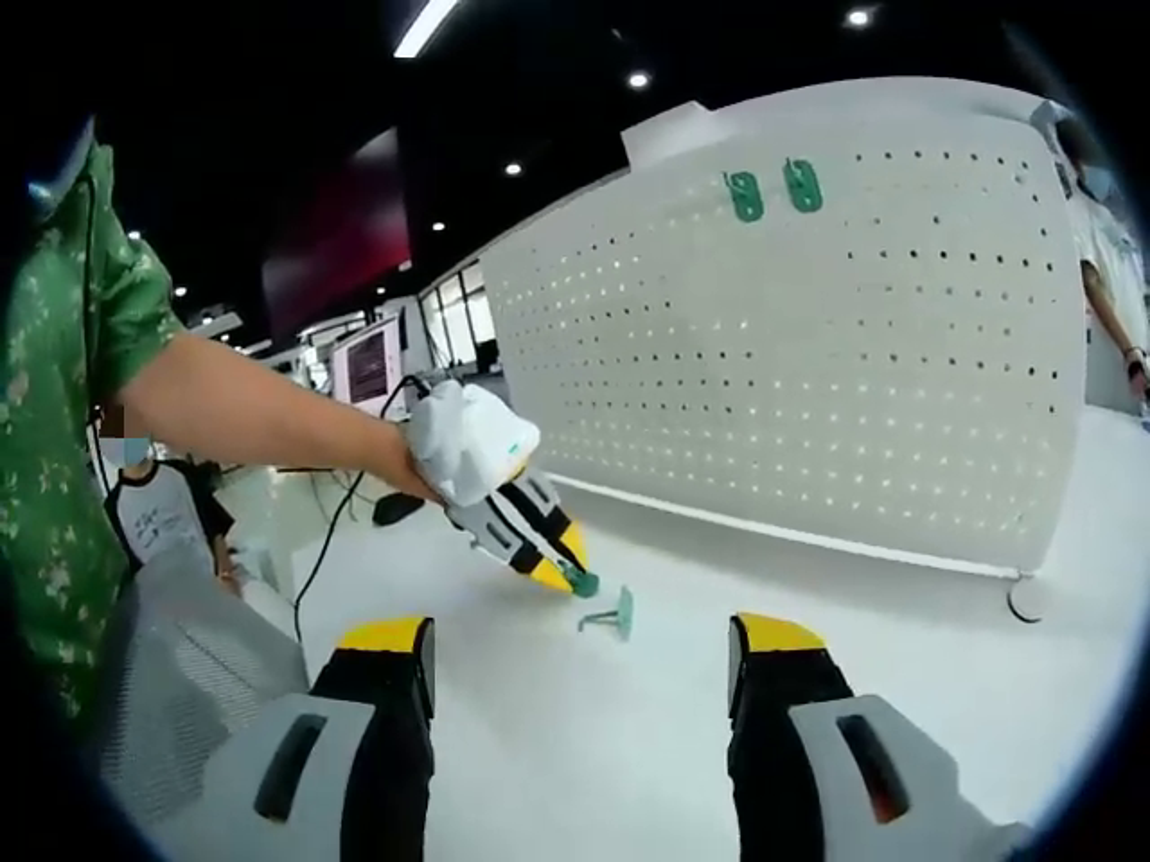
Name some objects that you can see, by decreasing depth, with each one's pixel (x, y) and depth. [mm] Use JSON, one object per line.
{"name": "white monitor", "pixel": [365, 367], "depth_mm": 841}
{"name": "large dark screen", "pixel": [353, 230], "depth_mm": 615}

